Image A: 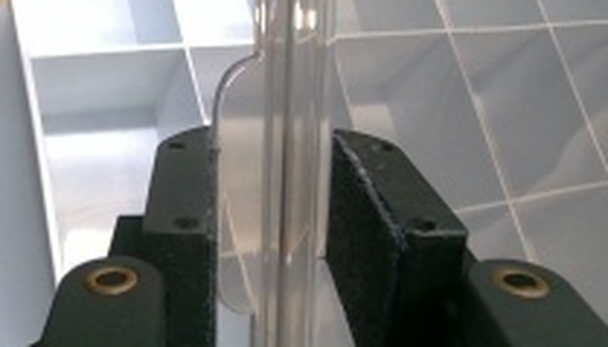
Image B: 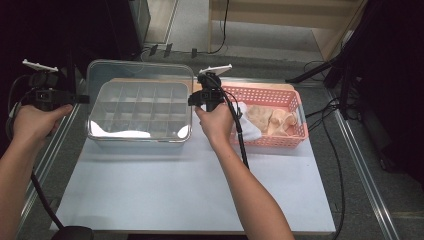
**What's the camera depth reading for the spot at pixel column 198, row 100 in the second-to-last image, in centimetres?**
Approximately 23.8 cm

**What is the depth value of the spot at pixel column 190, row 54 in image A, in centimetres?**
Approximately 23.5 cm

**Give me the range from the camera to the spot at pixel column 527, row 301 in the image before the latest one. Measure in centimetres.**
Approximately 7.6 cm

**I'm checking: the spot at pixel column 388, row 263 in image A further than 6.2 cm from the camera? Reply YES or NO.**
YES

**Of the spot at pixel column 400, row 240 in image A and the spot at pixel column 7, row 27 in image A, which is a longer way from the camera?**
The spot at pixel column 7, row 27 in image A

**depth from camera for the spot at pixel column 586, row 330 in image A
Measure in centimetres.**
Approximately 7.1 cm

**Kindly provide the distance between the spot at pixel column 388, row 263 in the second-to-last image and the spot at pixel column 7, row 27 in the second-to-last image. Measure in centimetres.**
Approximately 24.1 cm

